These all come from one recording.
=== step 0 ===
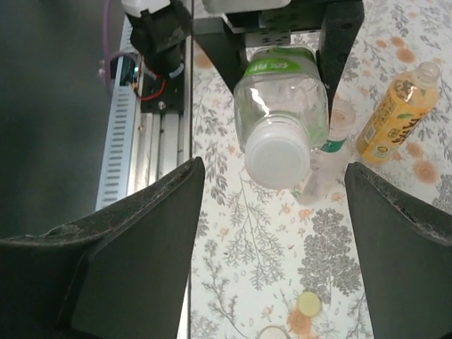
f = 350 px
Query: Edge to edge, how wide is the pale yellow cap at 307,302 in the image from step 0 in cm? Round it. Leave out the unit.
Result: 3
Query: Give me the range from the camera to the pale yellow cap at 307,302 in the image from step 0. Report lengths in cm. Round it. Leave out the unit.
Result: 46
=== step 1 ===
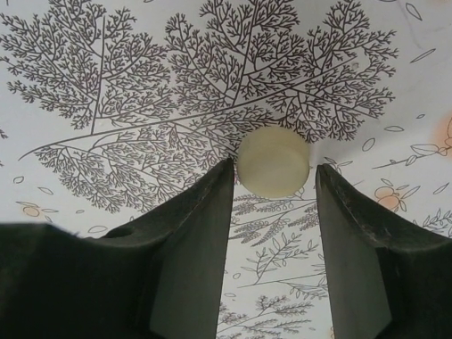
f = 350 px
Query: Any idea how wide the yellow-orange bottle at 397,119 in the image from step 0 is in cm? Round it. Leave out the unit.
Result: 6
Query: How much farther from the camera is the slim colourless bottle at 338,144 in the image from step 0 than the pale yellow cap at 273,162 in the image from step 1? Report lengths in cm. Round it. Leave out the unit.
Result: 27
